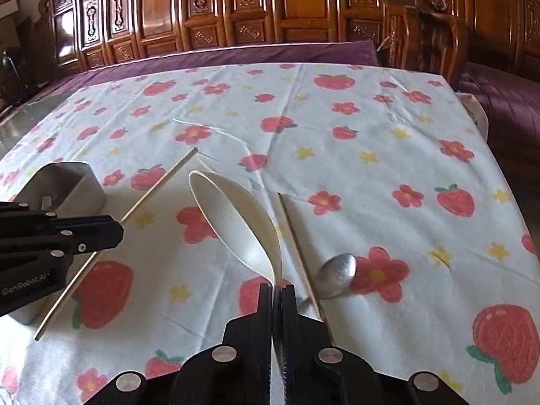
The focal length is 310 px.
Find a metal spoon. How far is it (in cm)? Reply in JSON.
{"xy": [334, 277], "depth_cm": 24.6}
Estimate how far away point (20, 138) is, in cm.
58.2
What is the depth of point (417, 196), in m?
0.313
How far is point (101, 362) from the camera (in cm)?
21.1
